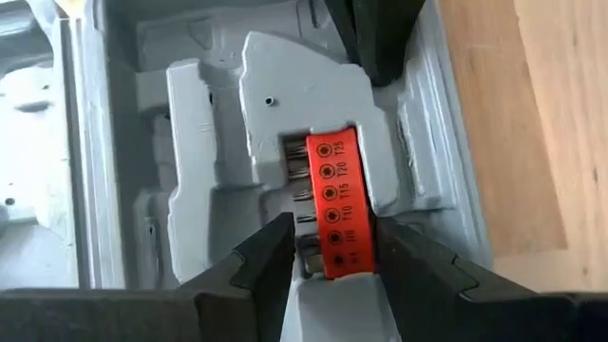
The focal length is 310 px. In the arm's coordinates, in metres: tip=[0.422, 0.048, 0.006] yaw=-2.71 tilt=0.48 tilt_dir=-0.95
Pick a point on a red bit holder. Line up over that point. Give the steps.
Red bit holder: pixel (339, 203)
Going straight down, the gripper lands at: (334, 227)
Error right in the picture: about 0.002 m
Error up in the picture: about 0.008 m
Picture right, in the arm's axes = (cos(yaw), sin(yaw)) = (cos(-2.71), sin(-2.71)) = (-0.908, -0.418)
Picture up, in the arm's axes = (-sin(yaw), cos(yaw)) = (0.418, -0.908)
Move = error right * picture right + error up * picture up = 0.002 * (-0.908, -0.418) + 0.008 * (0.418, -0.908) = (0.002, -0.008) m
New position = tip + move = (0.422, 0.048) + (0.002, -0.008) = (0.424, 0.040) m
Distance to move = sqrt(0.002^2 + (-0.008)^2) = 0.008 m
Lined up before the move (within 0.02 m)? 0.008 < 0.02, so yes
